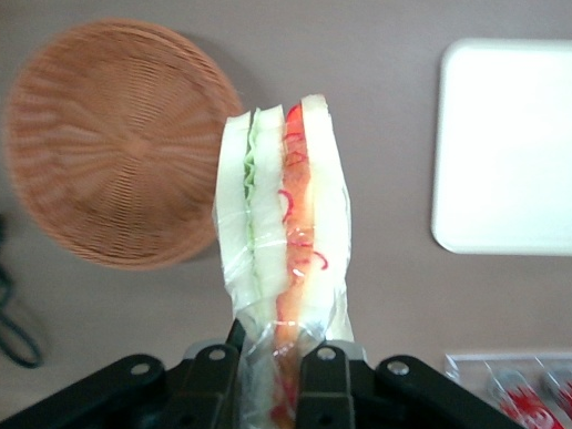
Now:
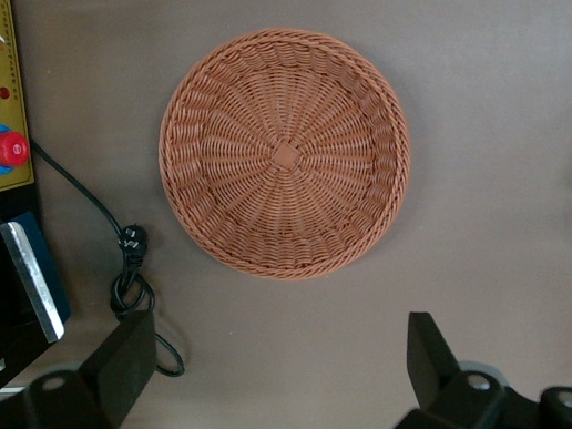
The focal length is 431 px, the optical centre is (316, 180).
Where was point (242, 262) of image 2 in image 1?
[86, 250]
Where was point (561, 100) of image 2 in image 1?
[409, 100]
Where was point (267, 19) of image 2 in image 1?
[122, 11]
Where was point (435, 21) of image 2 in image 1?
[284, 19]
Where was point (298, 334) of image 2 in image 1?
[158, 326]
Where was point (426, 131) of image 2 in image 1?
hidden
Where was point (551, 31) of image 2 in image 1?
[397, 33]
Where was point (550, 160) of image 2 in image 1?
[400, 158]
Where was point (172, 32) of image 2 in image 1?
[28, 21]
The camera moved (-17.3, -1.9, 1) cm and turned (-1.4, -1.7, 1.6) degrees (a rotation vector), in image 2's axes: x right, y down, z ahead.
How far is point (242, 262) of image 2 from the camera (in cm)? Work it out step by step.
Same point in image 1: (86, 250)
Lens distortion: small
With the camera's turn undone = (86, 250) rotated by (1.4, 1.7, -1.6) degrees = (105, 244)
Shift in x = 105 - 242 = -137 px
Pixels from centre = 105 - 316 = -211 px
Depth = (focal length * move right - pixels from centre * move ahead) / shift = (431 * (-17.3) - (-211) * 1) / (-137) = (-7456.3 - (-211)) / (-137) = -7245.3 / (-137) = 52.9 cm
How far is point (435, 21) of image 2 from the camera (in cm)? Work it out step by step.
Same point in image 1: (284, 19)
Lens distortion: small
With the camera's turn undone = (284, 19) rotated by (1.4, 1.7, -1.6) degrees = (292, 8)
Shift in x = 292 - 435 = -143 px
Pixels from centre = 292 - 316 = -24 px
Depth = (focal length * move right - pixels from centre * move ahead) / shift = (431 * (-17.3) - (-24) * 1) / (-143) = (-7456.3 - (-24)) / (-143) = -7432.3 / (-143) = 52.0 cm
